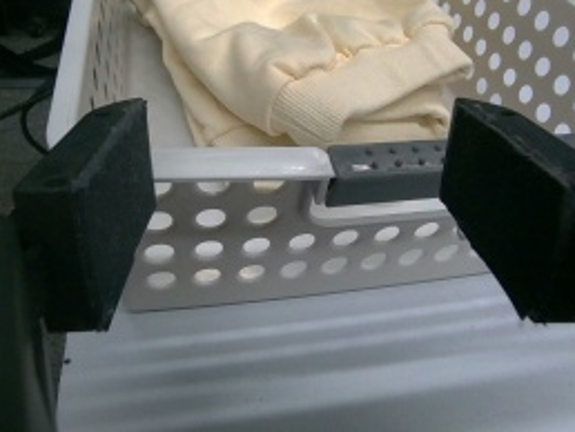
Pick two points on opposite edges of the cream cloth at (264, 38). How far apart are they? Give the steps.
Real size: about 14.5 cm
Opposite edges: (163, 47), (452, 23)
Size in the image = sqrt((452 - 163)^2 + (47 - 23)^2) = 290 px
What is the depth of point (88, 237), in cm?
7.4
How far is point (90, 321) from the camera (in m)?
0.077
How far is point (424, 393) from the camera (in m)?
0.161
